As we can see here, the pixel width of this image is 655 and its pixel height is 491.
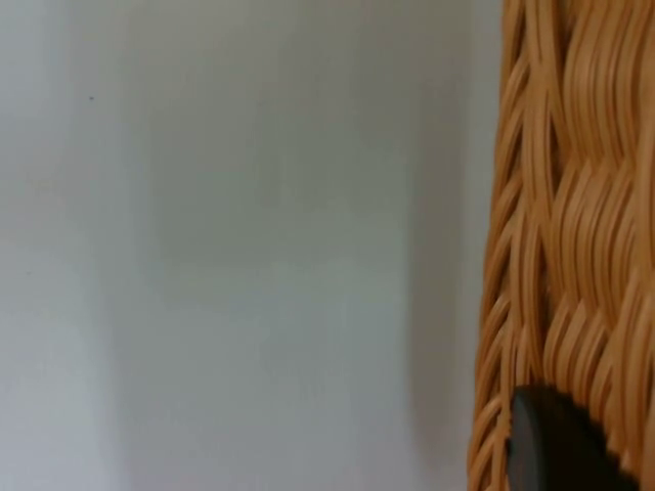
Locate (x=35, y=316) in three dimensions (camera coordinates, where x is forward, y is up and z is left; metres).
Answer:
(0.171, -0.016, 0.080)

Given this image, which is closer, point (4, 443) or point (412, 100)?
point (4, 443)

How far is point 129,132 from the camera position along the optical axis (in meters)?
0.174

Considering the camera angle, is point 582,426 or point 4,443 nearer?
point 582,426

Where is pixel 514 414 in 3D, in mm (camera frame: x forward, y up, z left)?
(127, -32, -37)

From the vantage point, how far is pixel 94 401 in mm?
184

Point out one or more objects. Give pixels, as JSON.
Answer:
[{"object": "woven wall", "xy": [574, 205]}]

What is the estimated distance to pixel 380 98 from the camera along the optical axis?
212 mm

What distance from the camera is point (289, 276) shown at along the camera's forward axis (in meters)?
0.208

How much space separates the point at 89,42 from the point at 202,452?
127 mm

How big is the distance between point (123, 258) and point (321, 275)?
2.60 inches

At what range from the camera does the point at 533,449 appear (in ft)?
0.370

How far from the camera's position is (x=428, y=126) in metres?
0.224

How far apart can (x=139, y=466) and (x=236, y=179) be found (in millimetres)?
93

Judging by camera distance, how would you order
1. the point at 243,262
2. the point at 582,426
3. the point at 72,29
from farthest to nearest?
the point at 243,262
the point at 72,29
the point at 582,426

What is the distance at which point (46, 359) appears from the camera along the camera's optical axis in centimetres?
17.5

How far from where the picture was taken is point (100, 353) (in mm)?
182

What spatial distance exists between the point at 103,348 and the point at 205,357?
0.102 feet
